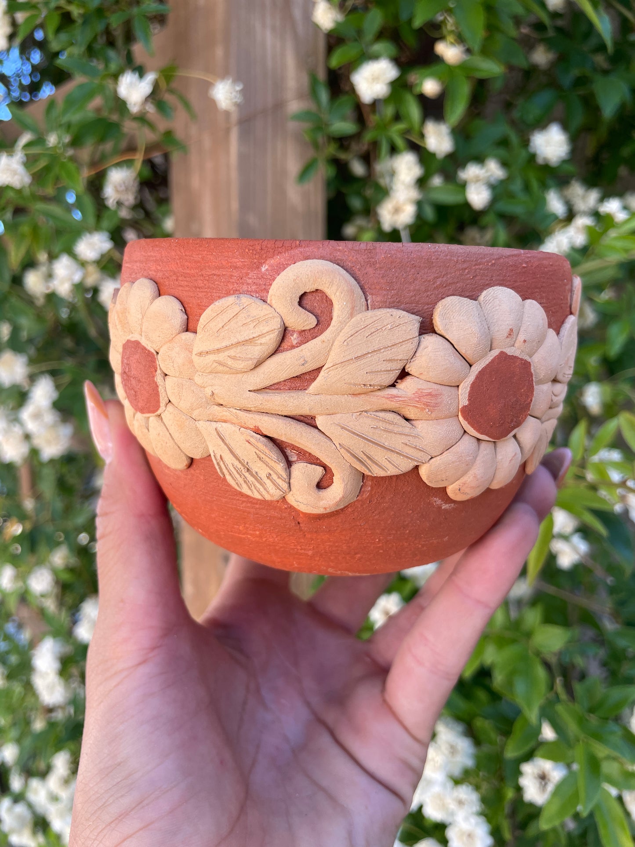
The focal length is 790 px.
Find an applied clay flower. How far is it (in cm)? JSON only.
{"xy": [493, 389], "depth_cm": 22.1}
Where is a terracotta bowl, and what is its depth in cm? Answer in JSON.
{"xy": [343, 390], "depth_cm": 21.2}
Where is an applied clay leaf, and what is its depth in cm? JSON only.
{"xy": [368, 352], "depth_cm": 20.9}
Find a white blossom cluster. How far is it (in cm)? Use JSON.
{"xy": [400, 191], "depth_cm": 37.7}
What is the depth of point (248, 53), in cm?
35.6
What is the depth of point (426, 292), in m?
0.213
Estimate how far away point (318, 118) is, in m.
0.366
